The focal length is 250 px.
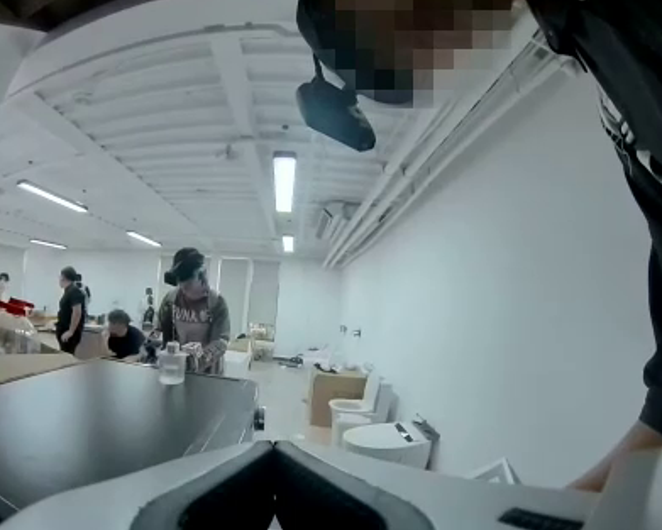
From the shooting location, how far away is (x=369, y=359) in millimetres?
3442

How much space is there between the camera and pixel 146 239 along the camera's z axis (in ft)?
12.108

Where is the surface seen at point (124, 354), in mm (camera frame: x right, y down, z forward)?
(-2364, 966, 2176)

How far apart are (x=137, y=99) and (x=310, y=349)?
171.09 inches

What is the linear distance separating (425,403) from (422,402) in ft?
0.169

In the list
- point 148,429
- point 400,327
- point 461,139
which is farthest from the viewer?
point 400,327

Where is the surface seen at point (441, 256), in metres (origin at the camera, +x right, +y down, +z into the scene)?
(0.943, -0.091, 2.199)

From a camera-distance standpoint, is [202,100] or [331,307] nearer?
[202,100]

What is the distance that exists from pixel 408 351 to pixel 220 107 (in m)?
2.789

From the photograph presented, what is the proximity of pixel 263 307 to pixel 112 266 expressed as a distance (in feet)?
9.580

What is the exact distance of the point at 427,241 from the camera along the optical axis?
245.5 cm

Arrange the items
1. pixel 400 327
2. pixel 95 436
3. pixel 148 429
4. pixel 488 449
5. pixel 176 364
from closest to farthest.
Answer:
pixel 95 436 < pixel 148 429 < pixel 176 364 < pixel 488 449 < pixel 400 327

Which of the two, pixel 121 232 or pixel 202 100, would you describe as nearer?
pixel 202 100

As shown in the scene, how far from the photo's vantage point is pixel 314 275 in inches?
185.52

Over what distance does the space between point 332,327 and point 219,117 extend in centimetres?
375.5

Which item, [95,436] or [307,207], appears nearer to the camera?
[95,436]

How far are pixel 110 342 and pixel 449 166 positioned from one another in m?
3.861

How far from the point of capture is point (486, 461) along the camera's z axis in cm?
119.0

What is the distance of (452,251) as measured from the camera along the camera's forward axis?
2042mm

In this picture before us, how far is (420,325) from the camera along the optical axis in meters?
2.362

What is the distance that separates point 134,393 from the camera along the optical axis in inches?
15.50

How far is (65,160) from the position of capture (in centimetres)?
179.5

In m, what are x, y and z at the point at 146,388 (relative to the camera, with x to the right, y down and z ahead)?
(-0.421, 0.277, 0.437)
